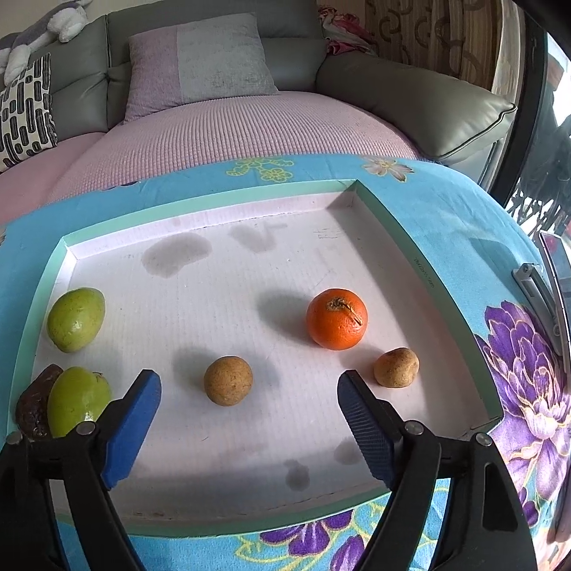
When passing the small orange at column 337, row 316 over to the small round tan fruit at column 227, row 377, does the object travel leftward in the photo?
[A] no [B] yes
[B] yes
Cutting a strip off one side of this photo to lose the small orange at column 337, row 316 but keep the small round tan fruit at column 227, row 377, which side should I cut, right or left?
[A] right [B] left
[A] right
